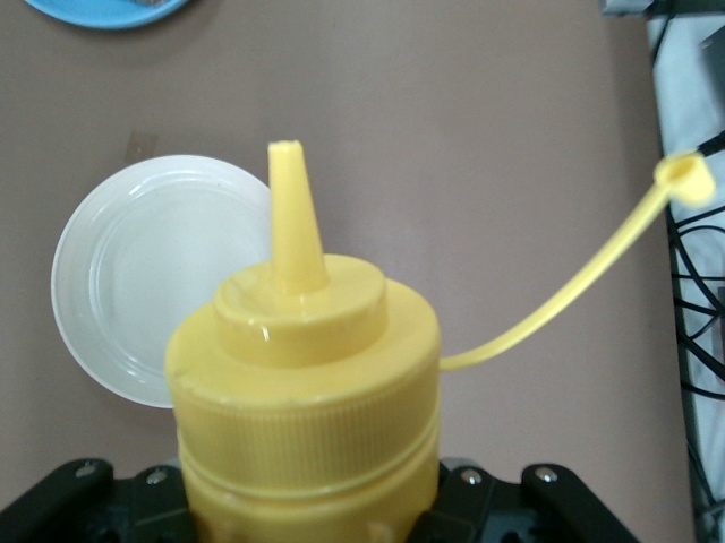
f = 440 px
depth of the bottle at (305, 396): 7.1 centimetres
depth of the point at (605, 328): 37.7 centimetres
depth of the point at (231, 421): 7.2 centimetres
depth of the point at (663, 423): 37.3 centimetres
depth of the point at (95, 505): 10.1 centimetres
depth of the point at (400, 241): 37.6 centimetres
